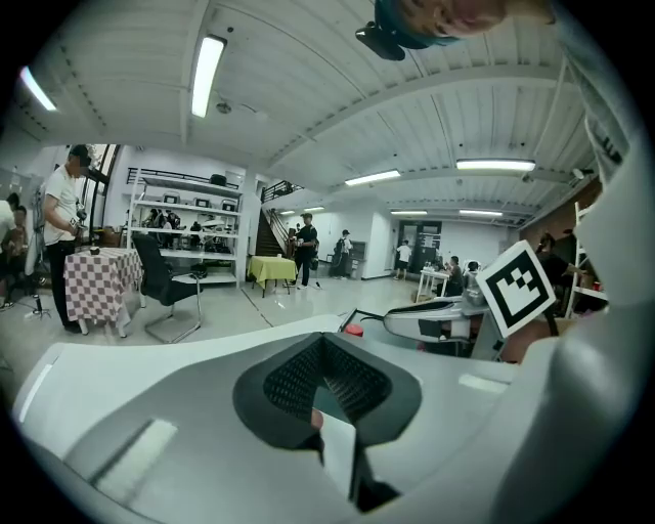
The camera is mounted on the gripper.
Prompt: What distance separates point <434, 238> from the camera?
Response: approximately 5.19 m

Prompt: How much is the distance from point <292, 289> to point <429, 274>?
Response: approximately 3.00 m

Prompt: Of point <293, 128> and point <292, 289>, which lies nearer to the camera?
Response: point <293, 128>

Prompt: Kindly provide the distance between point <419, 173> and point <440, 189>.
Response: approximately 1.14 m

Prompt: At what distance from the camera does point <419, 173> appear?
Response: approximately 2.73 m

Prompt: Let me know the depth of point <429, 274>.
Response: approximately 2.91 m

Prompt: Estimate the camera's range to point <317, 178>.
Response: approximately 4.05 m

